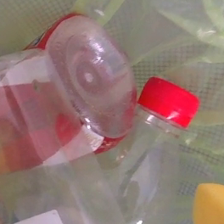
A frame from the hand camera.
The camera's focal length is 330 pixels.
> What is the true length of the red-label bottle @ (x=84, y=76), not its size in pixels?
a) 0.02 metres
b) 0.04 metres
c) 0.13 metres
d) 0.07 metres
d) 0.07 metres
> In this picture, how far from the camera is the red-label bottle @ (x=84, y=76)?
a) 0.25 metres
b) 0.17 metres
b) 0.17 metres
